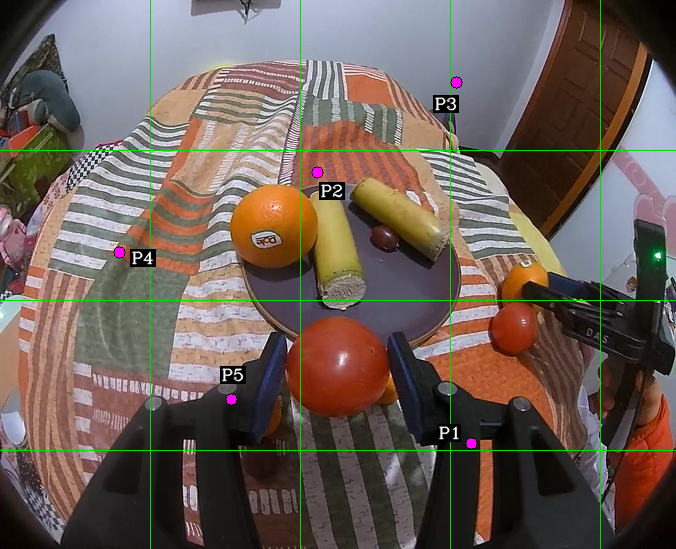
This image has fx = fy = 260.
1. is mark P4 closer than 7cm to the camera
No.
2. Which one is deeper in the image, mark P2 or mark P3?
mark P3
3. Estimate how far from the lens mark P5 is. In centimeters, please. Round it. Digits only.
7
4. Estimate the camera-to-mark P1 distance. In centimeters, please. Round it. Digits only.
5
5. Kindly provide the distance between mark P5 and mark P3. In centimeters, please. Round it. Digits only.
188
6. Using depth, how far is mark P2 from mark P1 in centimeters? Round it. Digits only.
31
